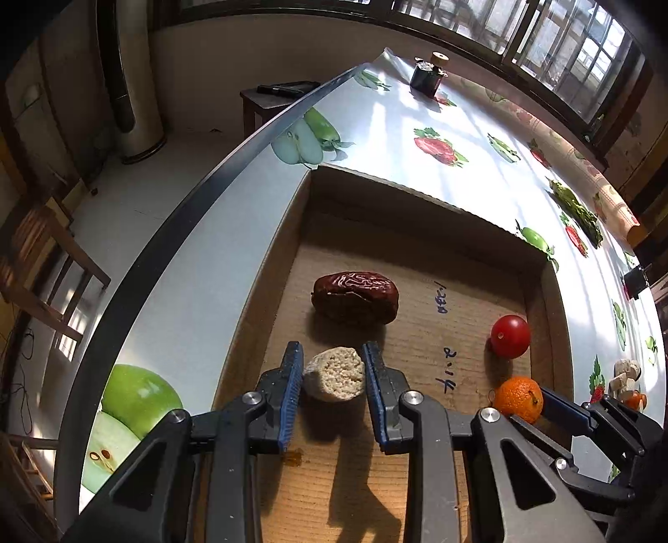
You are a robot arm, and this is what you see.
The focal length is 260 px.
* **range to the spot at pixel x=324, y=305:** 128 mm
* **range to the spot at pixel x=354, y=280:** 126 mm
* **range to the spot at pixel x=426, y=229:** 167 mm
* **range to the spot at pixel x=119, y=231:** 938 mm
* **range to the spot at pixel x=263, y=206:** 154 mm
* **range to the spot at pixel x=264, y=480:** 94 mm
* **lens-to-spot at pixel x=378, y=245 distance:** 167 mm
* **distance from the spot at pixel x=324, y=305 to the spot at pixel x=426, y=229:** 92 mm
